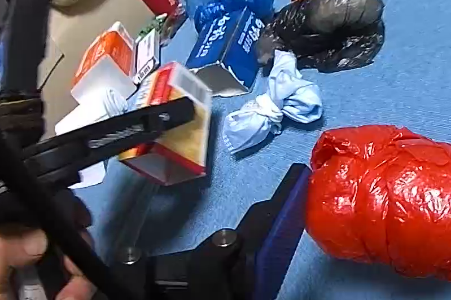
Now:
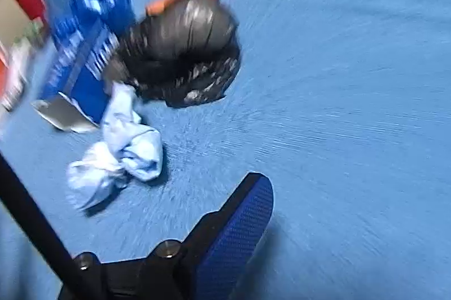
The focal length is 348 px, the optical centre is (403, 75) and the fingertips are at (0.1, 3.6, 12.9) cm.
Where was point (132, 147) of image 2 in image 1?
[296, 96]
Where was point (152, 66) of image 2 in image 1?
[309, 38]
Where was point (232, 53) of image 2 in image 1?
[378, 30]
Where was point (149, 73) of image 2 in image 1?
[305, 45]
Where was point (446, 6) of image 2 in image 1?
out of view
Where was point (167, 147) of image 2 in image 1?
[322, 100]
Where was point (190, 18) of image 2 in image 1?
out of view
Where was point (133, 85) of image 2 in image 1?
[291, 53]
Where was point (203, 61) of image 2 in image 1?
[354, 35]
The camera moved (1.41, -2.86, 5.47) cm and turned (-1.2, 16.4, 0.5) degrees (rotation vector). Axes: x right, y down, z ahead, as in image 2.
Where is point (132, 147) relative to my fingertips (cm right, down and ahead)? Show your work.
In image 1: (296, 96)
Lens distortion: too large to triangulate
Estimated depth ≈ 14.4 cm
Right of the camera ≈ -14.7 cm
Down from the camera ≈ 3.9 cm
From the fingertips = (right, down, depth) - fingertips = (-14.7, 3.9, 14.4) - (0.1, 3.6, 12.9) = (-14.8, 0.3, 1.5) cm
Between the fingers? no
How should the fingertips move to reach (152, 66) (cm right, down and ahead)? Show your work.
In image 1: (309, 38)
Lens distortion: large, but it has little effect on this depth
Without the rotation = (309, 38) rotated by (1.2, -16.4, -0.5) degrees = (189, 27)
Disparity in y = 27 - 66 = -39 px
Pixels from centre = 27 - 75 = -48 px
Depth = (focal length × move down - pixels from centre × move ahead) / disparity = (348 × (-2.86) - (-48) × 5.47) / (-39) = (-995.28 - (-262.56)) / (-39) = -732.72 / (-39) = 18.8 cm
Right of the camera ≈ -16.7 cm
Down from the camera ≈ -0.7 cm
From the fingertips = (right, down, depth) - fingertips = (-16.7, -0.7, 18.8) - (0.1, 3.6, 12.9) = (-16.8, -4.3, 5.9) cm
Between the fingers? no
